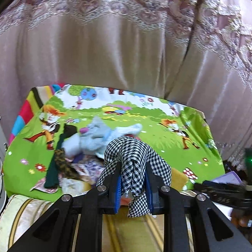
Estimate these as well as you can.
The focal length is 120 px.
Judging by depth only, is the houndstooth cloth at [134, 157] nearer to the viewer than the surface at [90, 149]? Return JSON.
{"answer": true}

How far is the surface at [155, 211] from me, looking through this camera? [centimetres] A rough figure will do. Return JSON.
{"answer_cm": 6}

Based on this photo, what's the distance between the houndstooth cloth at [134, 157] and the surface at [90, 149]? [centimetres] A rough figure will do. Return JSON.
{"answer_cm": 14}

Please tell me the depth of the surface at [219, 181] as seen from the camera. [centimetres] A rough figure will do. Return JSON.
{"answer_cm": 34}

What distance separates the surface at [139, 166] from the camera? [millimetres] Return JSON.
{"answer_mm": 97}

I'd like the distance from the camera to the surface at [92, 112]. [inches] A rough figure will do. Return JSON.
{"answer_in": 22}

